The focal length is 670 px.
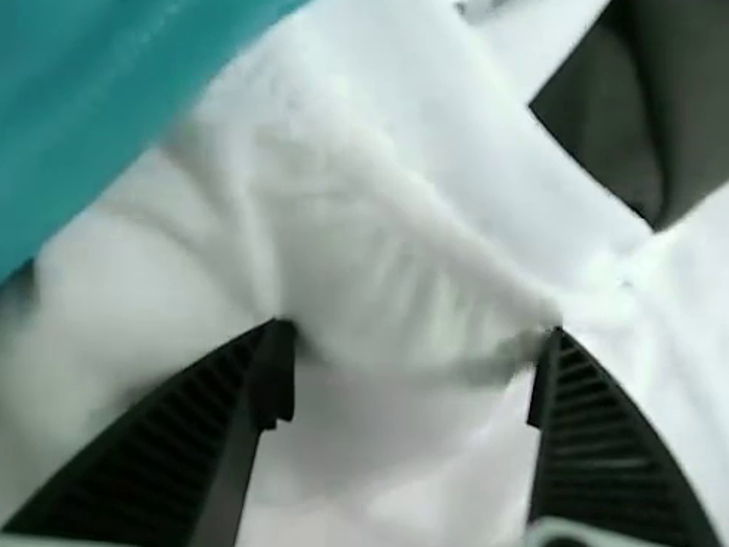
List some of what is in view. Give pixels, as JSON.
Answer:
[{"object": "teal shirt", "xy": [43, 64]}, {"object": "white shirt", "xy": [385, 257]}, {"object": "dark grey shirt", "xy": [697, 51]}]

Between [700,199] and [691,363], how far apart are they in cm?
4.1

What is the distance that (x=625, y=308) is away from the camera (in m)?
0.156

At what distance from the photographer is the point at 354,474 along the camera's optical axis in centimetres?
16.8

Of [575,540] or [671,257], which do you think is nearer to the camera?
[575,540]

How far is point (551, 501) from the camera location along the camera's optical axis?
0.095 m

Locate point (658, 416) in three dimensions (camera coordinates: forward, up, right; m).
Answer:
(0.168, -0.034, 0.070)

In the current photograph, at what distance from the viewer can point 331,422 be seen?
0.158 meters

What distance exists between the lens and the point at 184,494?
0.096m

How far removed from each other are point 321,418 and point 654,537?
8.3 cm

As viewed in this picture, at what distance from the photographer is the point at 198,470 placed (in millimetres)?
101

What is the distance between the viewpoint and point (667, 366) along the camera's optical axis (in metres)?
0.162

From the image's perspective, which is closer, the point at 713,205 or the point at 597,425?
the point at 597,425

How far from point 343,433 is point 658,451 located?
0.241 ft

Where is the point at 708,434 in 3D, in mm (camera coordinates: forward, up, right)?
(170, -39, 83)

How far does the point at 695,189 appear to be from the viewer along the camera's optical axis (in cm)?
14.2

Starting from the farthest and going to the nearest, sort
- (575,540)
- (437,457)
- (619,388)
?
(437,457)
(619,388)
(575,540)
